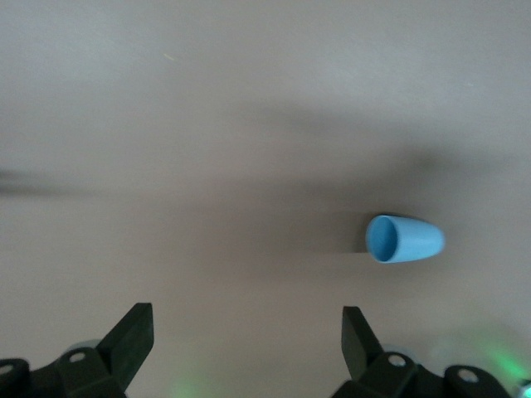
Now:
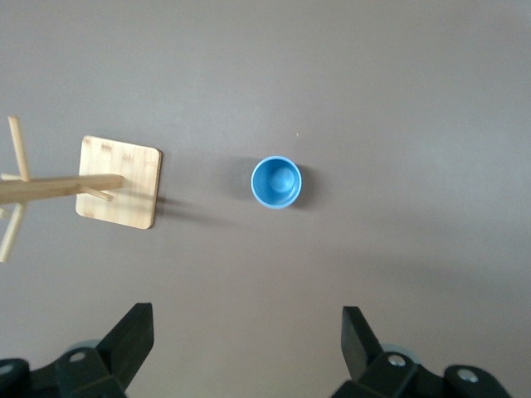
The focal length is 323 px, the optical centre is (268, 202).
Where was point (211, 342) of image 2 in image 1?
hidden
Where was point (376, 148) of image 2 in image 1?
[280, 74]
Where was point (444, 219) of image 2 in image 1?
[359, 157]
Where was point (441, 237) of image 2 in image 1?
[357, 178]
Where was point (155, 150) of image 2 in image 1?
out of view
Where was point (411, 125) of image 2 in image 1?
[322, 42]
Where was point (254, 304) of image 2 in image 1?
[150, 286]
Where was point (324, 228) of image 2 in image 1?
[225, 184]
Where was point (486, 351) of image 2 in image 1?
[395, 281]
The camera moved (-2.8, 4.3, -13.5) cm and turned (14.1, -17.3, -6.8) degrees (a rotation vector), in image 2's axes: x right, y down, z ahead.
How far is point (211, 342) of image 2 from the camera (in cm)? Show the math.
Match in image 1: hidden, so can't triangulate
Depth by eye ≈ 65.3 cm
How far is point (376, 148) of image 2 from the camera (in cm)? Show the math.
Match in image 1: (280, 74)
Lens distortion: small
With the camera's turn undone = (280, 74) rotated by (-14.1, 17.3, 6.8) degrees = (389, 163)
Parallax in y = 163 - 148 = 15 px
Pixels from centre = 163 - 202 = -39 px
Depth = (focal length · move down - pixels from centre · move ahead) / parallax = (323 · 4.3 - (-39) · (-13.5)) / 15 = (1388.9 - 526.5) / 15 = 862.4 / 15 = 57.5 cm
